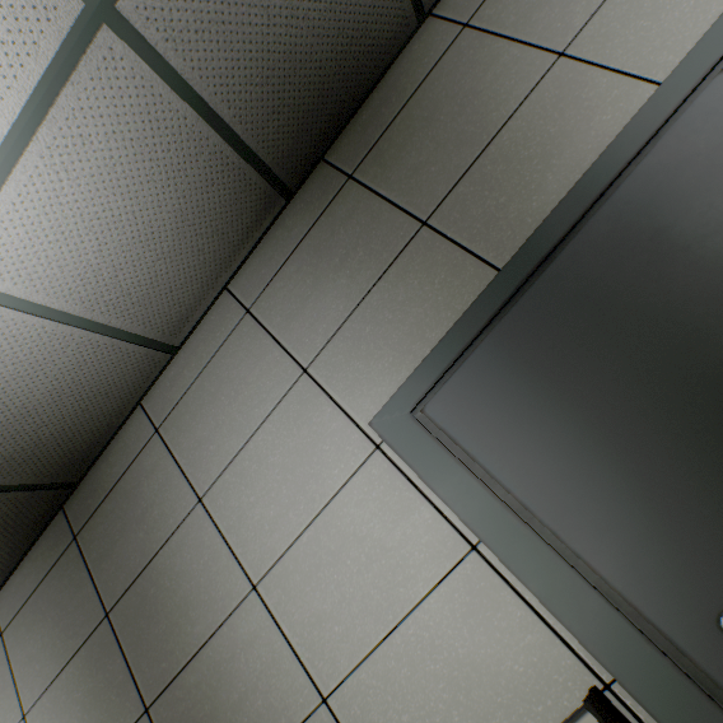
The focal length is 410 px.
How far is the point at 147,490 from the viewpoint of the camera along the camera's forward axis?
2.07 meters

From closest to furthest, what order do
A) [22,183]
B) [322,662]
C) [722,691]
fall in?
[722,691] < [22,183] < [322,662]

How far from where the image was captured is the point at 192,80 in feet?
4.81

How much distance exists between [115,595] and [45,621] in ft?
1.94

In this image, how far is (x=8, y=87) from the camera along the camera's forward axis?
1165 mm

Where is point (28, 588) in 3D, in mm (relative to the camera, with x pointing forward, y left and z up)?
(2293, 1950, -1331)

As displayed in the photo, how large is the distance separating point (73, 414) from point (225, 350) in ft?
2.64

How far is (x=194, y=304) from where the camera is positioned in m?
2.06

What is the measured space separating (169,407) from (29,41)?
1.51 m

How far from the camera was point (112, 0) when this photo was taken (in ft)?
3.99

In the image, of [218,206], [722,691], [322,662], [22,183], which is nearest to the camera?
[722,691]

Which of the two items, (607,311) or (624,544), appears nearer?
(624,544)

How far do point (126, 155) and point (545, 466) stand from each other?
71.3 inches

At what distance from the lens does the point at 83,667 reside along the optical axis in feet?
6.52

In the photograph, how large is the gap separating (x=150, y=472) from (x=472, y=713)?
1753 millimetres

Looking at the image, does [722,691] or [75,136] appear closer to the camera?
[722,691]

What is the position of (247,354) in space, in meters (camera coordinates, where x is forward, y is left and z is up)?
(1.99, 0.56, 0.03)

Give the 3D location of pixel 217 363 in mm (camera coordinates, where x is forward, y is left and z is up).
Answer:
(2060, 741, -13)

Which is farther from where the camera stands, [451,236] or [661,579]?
[451,236]

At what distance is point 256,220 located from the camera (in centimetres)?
201

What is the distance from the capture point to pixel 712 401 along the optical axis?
3.94ft

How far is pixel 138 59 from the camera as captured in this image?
133 cm

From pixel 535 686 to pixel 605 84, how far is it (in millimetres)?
2069
